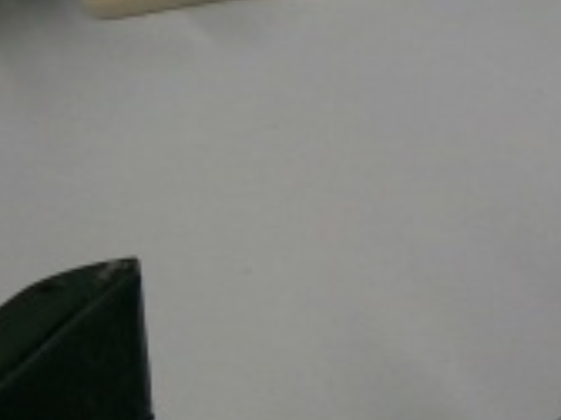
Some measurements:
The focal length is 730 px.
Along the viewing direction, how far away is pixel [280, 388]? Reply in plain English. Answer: Roughly 21.2 cm.
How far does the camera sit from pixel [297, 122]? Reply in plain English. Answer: Roughly 29.4 cm.
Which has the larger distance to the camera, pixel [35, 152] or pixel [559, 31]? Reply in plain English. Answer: Pixel [35, 152] is farther.
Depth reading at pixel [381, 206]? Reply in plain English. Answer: Its depth is about 24.7 cm.
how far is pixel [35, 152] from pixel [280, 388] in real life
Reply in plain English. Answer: About 17.8 cm, straight-line.
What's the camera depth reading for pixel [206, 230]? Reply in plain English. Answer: Roughly 26.8 cm from the viewpoint.
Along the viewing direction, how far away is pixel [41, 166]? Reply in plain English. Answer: It's 32.9 cm away.
